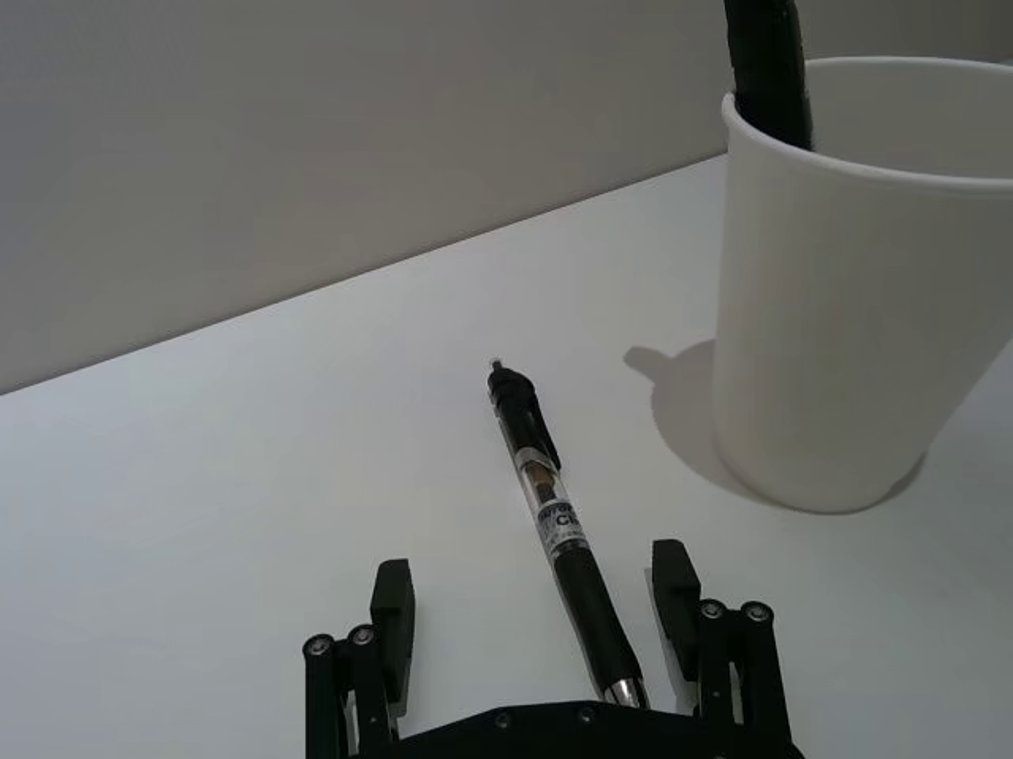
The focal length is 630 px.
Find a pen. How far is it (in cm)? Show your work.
Position in the image: (546, 506)
Opposite edges: (542, 545), (582, 530)
Size in pixels = sqrt((582 - 542)^2 + (545 - 530)^2) = 43 px
True size ≈ 1.3 cm
Distance from the camera = focal length * true size / size in pixels = 630 * 1.3 / 43 = 19.0 cm
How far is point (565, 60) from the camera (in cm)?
31.9
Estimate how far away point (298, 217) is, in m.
0.290
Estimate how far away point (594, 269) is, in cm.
31.8
